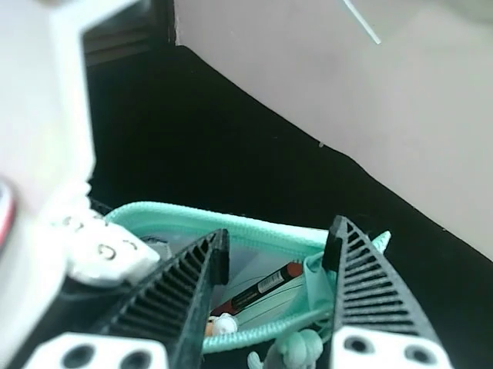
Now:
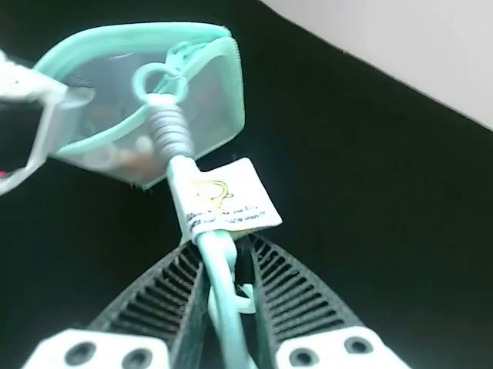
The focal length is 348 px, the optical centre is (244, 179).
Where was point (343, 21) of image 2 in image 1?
[469, 142]
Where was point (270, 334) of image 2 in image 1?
on the gripper
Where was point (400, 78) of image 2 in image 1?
out of view
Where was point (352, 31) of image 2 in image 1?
[478, 155]
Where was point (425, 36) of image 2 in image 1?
out of view
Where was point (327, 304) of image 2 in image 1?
on the gripper
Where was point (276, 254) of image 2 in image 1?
on the gripper
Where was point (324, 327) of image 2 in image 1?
on the gripper
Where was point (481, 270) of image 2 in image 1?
out of view
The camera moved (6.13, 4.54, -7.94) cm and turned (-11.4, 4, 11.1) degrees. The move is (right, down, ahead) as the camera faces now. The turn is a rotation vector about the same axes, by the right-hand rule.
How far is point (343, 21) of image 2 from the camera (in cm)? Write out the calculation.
Match in image 1: (469, 142)
Lens distortion: small
Without the rotation = (469, 142) rotated by (11.4, -4, -11.1) degrees = (429, 31)
Parallax in x = 429 - 343 = 86 px
Pixels from centre = 429 - 244 = 185 px
Depth = (focal length * move right - pixels from centre * move ahead) / parallax = (348 * 6.13 - 185 * (-7.94)) / 86 = (2133.24 - (-1468.9)) / 86 = 3602.14 / 86 = 41.9 cm
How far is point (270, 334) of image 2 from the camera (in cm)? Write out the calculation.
Match in image 1: it moves with the camera, so can't triangulate
Depth by eye ≈ 8.4 cm
